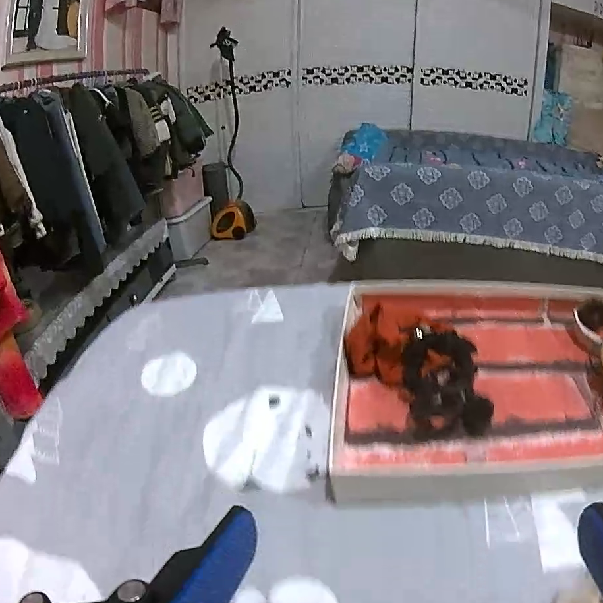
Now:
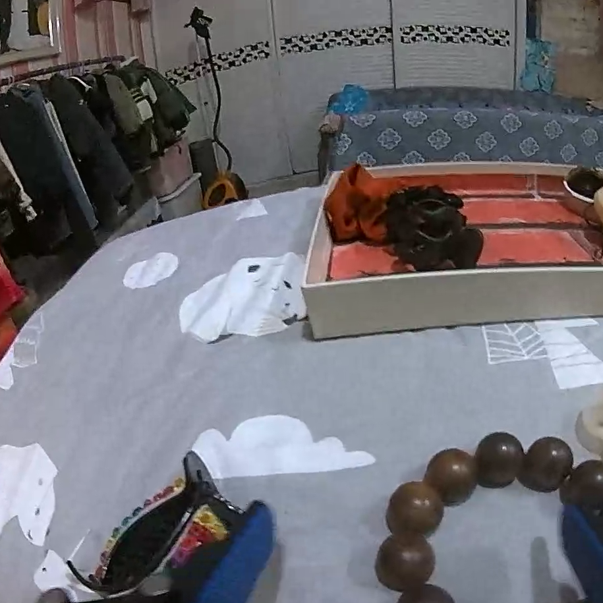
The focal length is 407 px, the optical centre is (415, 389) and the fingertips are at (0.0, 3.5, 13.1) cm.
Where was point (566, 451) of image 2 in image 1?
out of view
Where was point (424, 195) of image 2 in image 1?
[441, 345]
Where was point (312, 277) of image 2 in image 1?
[336, 446]
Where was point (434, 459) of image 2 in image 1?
out of view
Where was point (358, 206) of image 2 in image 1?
[376, 345]
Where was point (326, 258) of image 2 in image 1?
[344, 399]
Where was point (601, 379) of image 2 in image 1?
[579, 562]
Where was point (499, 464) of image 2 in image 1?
out of view
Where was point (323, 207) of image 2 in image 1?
[343, 342]
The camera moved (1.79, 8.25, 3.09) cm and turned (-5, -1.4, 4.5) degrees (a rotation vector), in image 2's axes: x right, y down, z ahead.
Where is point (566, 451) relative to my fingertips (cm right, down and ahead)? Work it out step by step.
In image 1: out of view, so can't triangulate
Depth by eye ≈ 14.7 cm
Right of the camera ≈ 5.8 cm
Down from the camera ≈ 2.4 cm
From the fingertips = (right, down, depth) - fingertips = (5.8, 2.4, 14.7) - (0.0, 3.5, 13.1) = (5.8, -1.1, 1.6) cm
Between the fingers? no
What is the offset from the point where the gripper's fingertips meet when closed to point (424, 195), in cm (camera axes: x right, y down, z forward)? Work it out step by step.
In image 1: (441, 345)
Lens distortion: too large to triangulate
Depth by eye ≈ 29.4 cm
Right of the camera ≈ 0.7 cm
Down from the camera ≈ -15.2 cm
From the fingertips = (right, down, depth) - fingertips = (0.7, -15.2, 29.4) - (0.0, 3.5, 13.1) = (0.7, -18.7, 16.3) cm
Between the fingers? no
